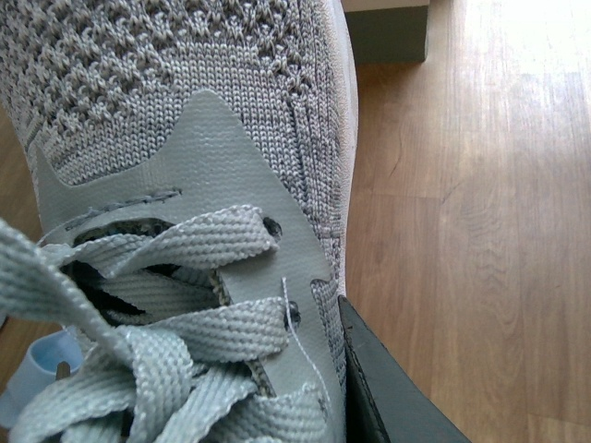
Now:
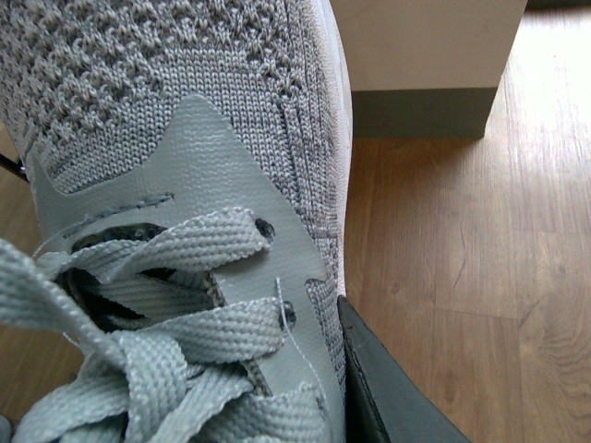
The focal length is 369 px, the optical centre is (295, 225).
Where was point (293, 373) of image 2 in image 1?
moved
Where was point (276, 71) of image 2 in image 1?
moved
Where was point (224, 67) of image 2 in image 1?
moved
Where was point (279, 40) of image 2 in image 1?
moved
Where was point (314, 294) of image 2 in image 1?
moved
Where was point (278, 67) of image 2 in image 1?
moved
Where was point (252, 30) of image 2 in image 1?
moved
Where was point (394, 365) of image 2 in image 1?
on the gripper
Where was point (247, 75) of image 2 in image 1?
moved
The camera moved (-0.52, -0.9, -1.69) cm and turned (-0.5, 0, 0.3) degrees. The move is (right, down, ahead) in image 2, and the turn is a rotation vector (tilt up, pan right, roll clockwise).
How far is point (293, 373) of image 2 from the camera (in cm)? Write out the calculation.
Same point in image 1: it moved, so can't triangulate
Depth by eye ≈ 6.7 cm
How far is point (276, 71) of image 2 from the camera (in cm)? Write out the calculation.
Same point in image 1: it moved, so can't triangulate
Depth by eye ≈ 7.9 cm
